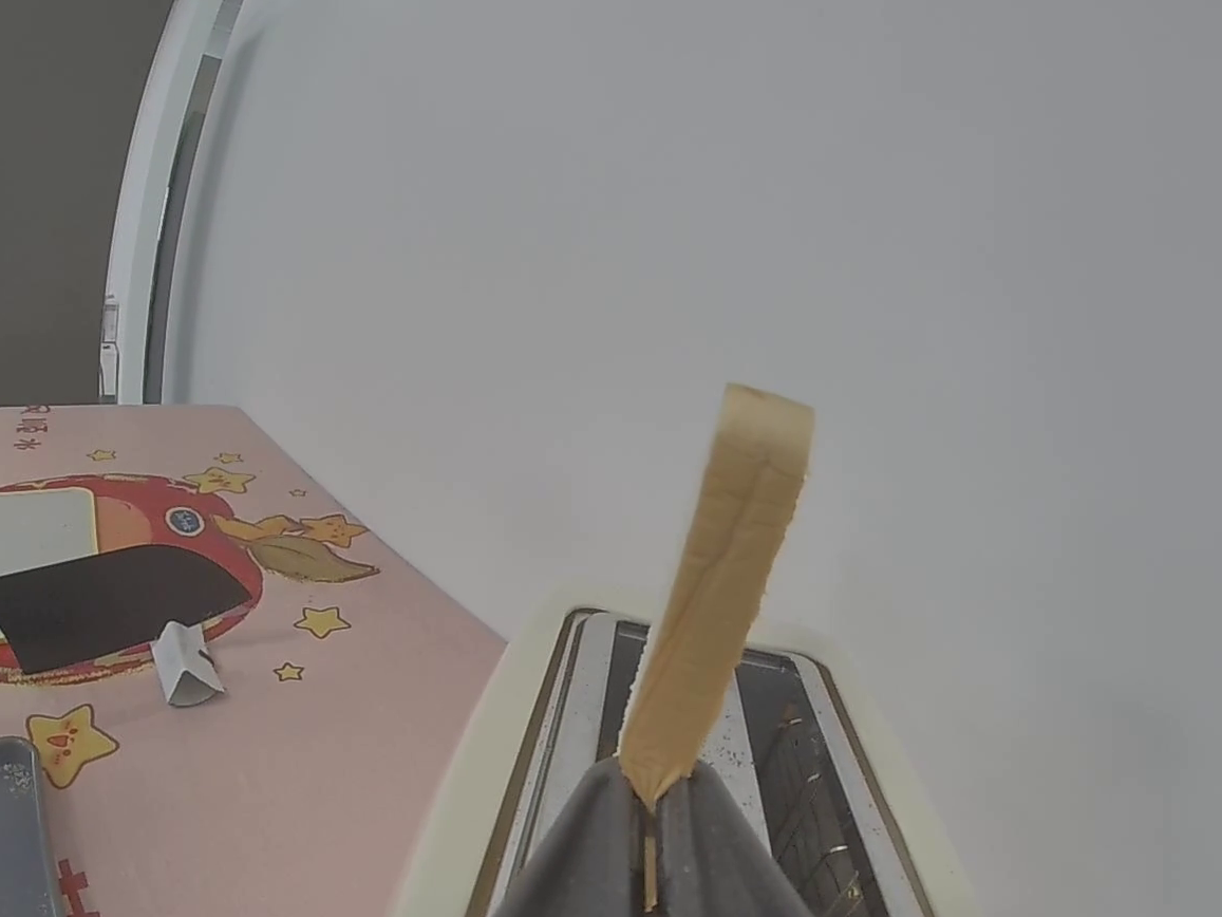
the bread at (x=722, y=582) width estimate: 1 cm
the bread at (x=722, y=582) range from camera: 7 cm
